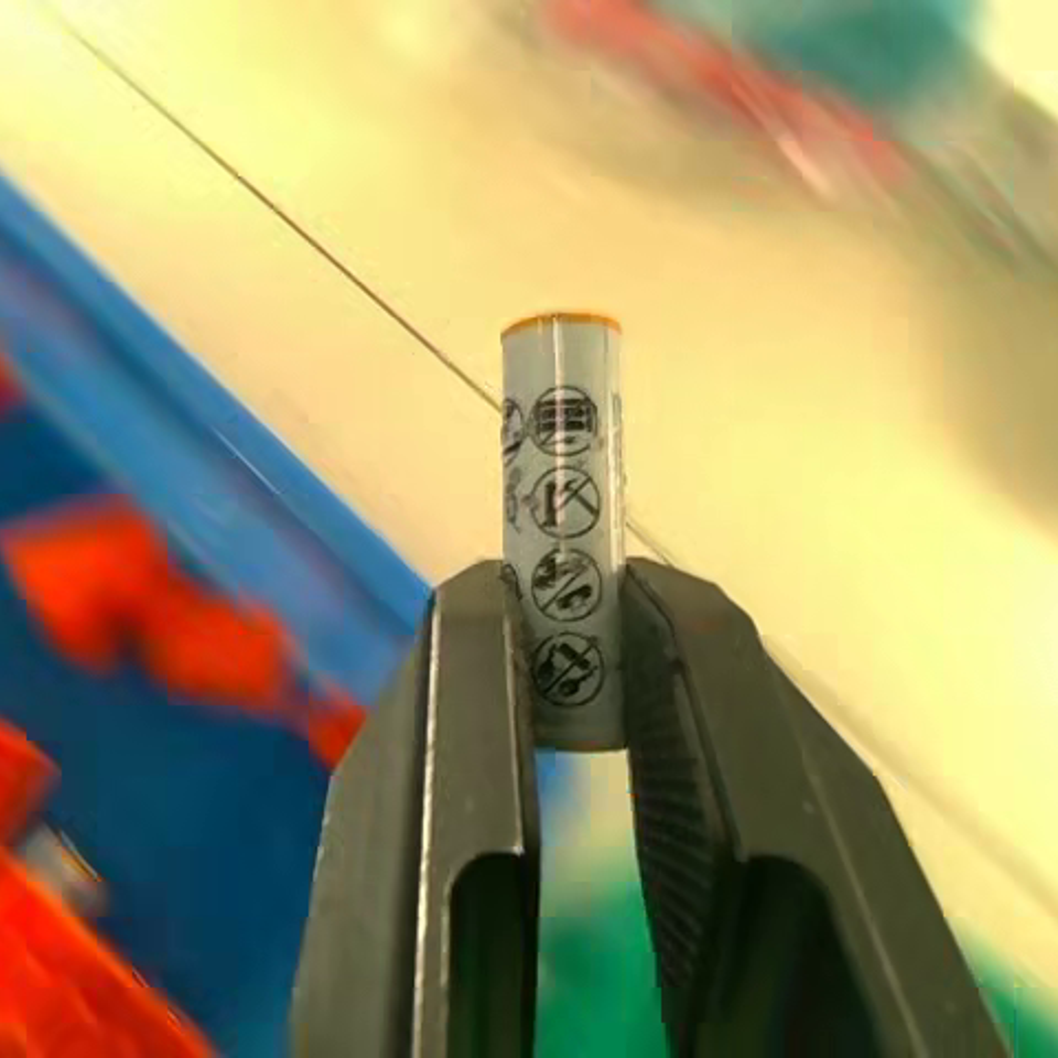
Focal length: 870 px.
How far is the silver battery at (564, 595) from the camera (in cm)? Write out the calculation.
True span ≈ 4.8 cm
Endpoints: (558, 313), (568, 748)
Span in pixels = √((568 - 558)² + (748 - 313)²) = 435 px
Depth = focal length · true span / span in pixels = 870 · 4.8 / 435 = 9.6 cm
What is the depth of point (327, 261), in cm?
29.7
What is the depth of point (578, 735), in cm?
8.9
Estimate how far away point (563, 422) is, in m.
0.097
